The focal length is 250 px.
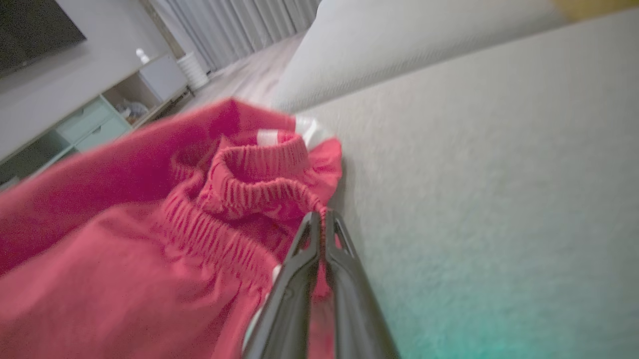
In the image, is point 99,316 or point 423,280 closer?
point 99,316

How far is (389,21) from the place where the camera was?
0.501 m

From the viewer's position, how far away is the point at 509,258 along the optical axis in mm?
106

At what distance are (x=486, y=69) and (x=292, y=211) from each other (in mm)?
231

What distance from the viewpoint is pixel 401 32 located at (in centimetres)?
44.9

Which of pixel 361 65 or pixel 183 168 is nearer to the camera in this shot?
pixel 183 168

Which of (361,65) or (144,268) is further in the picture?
(361,65)

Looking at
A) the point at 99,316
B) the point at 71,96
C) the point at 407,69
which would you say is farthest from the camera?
the point at 71,96

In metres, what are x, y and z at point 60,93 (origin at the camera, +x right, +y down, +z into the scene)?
(-2.055, -0.838, 1.839)

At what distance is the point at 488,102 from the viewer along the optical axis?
18.2 cm

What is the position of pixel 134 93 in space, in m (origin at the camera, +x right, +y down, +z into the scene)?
(-1.752, -0.996, 2.260)

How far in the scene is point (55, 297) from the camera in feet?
0.274

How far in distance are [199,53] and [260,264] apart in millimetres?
4174

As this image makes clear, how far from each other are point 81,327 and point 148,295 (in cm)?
2.3

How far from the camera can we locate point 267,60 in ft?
8.440

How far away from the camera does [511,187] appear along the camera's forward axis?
0.126 m

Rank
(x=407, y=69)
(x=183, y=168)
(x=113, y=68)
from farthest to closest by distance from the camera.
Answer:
1. (x=113, y=68)
2. (x=407, y=69)
3. (x=183, y=168)

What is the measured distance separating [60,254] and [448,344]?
0.533ft

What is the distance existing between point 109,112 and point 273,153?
7.977 feet

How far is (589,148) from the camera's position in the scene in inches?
4.91

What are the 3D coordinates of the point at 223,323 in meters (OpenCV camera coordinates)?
(-0.040, 0.052, 0.102)

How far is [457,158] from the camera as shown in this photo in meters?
0.154

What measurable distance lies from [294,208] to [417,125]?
0.421ft
